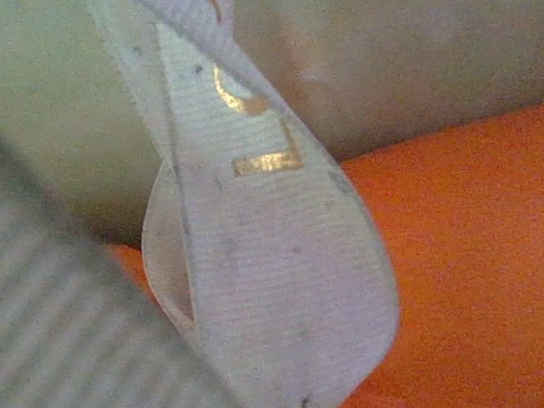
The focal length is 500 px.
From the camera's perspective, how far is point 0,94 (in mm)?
85

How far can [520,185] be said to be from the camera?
0.274 feet

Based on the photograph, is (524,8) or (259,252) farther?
(524,8)

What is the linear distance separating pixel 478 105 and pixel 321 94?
34 mm

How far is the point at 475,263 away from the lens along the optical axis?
0.261ft

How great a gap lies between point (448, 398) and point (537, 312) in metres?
0.02

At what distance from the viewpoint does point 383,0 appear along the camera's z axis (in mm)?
83

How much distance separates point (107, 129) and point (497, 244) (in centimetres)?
7.2

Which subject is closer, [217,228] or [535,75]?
[217,228]

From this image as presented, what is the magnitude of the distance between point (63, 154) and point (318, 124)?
0.05m

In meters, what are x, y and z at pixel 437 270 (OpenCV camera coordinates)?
(0.026, 0.011, 0.080)

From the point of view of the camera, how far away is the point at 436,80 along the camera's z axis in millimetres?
97

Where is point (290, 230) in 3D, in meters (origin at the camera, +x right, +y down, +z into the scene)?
(0.003, 0.004, 0.069)

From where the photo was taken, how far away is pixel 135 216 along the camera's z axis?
115mm

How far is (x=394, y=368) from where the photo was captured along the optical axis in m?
0.08

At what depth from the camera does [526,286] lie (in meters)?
0.08

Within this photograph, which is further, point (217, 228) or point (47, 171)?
point (47, 171)

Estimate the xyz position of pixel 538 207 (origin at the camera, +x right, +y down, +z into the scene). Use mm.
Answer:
(42, 1, 80)

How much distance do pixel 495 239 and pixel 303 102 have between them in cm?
4.2

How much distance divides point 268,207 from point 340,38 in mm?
36

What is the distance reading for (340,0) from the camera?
0.08m
